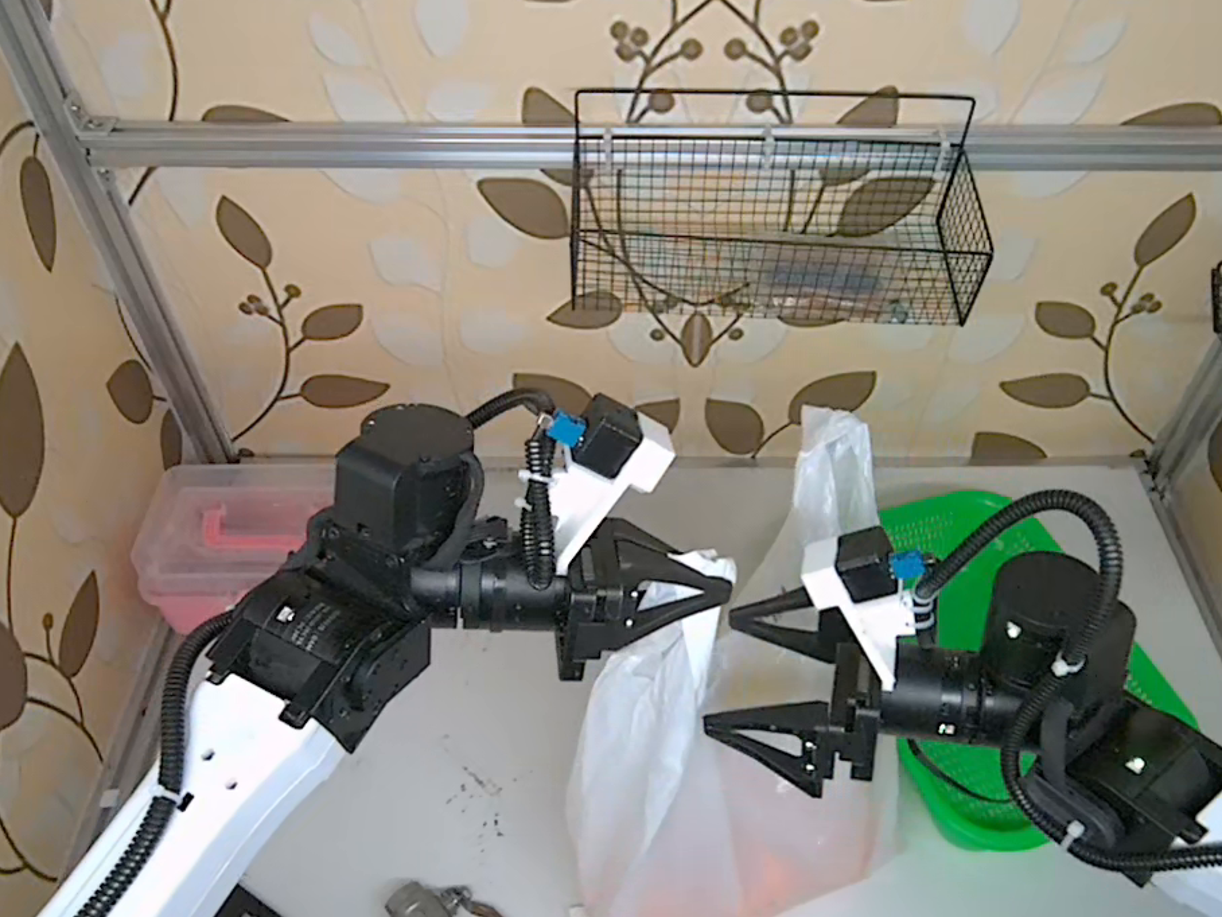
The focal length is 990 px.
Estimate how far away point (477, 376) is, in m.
1.173
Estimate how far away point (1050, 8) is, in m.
0.865
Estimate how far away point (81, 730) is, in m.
0.985
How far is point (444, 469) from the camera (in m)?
0.487
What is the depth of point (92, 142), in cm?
93.7
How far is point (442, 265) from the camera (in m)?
1.053
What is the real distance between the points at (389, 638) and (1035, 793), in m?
0.350
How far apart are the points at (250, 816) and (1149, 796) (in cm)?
43.8
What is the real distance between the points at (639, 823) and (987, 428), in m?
0.787
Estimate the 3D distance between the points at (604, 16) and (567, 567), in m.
0.582
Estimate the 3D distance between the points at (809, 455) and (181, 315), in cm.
75.4
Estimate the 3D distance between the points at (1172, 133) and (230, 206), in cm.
92.6
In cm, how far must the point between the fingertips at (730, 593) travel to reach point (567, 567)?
10.3
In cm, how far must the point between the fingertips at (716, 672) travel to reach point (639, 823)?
12.9
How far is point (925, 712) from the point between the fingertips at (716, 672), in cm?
13.0
